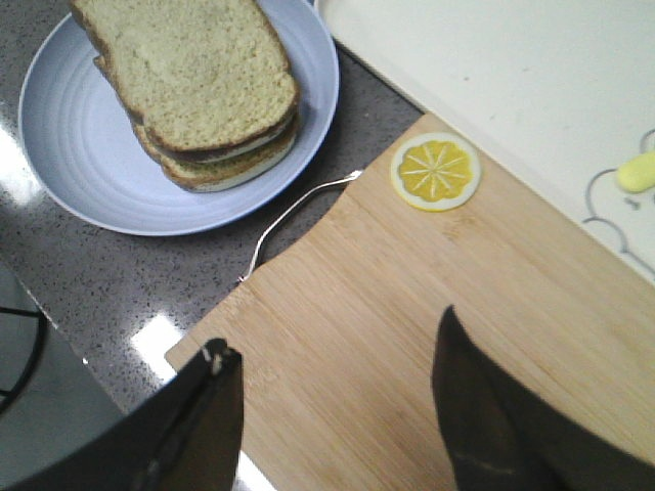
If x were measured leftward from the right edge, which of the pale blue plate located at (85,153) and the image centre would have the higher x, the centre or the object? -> the object
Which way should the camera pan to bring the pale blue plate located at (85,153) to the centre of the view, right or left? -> left
